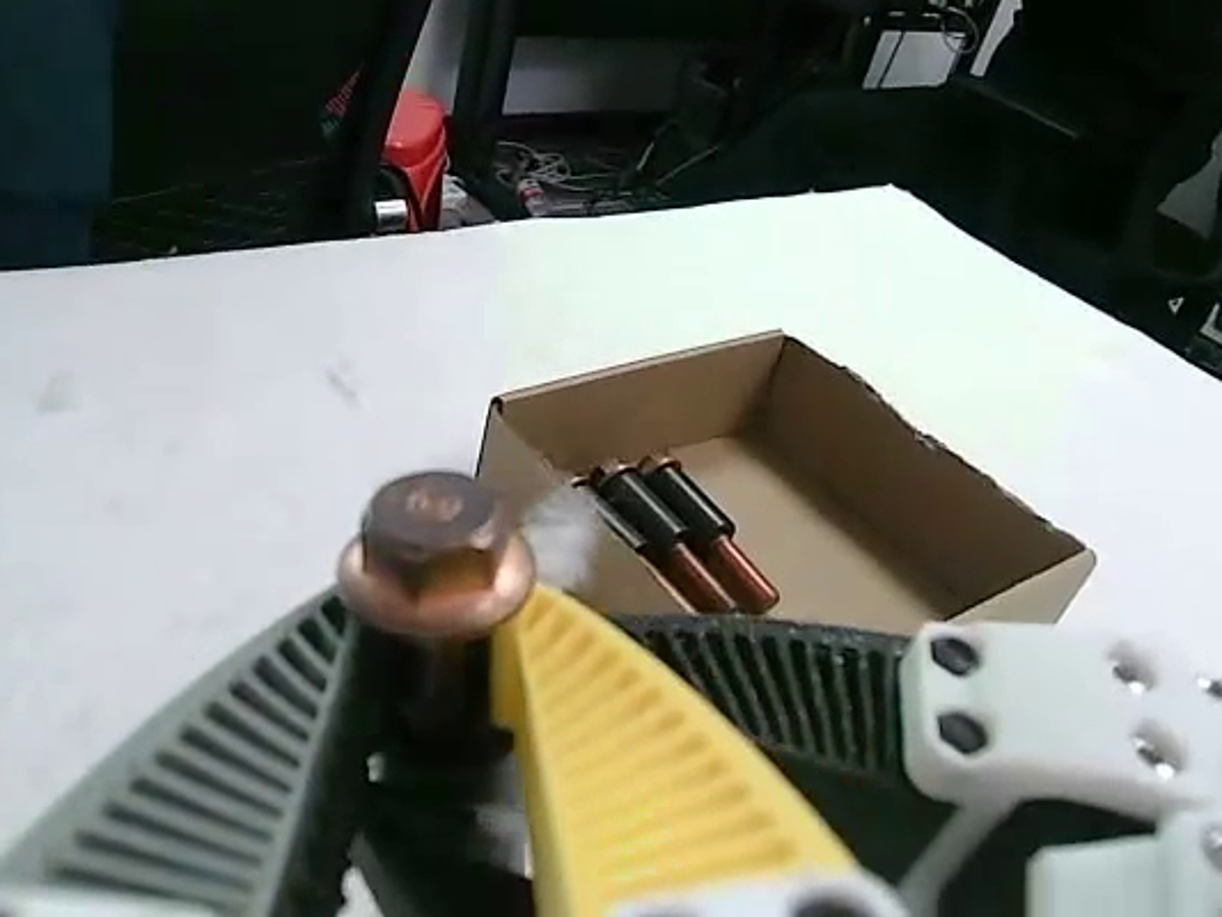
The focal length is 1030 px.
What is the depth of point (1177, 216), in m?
1.669
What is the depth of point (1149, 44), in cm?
139.1
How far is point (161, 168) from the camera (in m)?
0.666
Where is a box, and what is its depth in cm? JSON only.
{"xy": [879, 533], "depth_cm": 41.3}
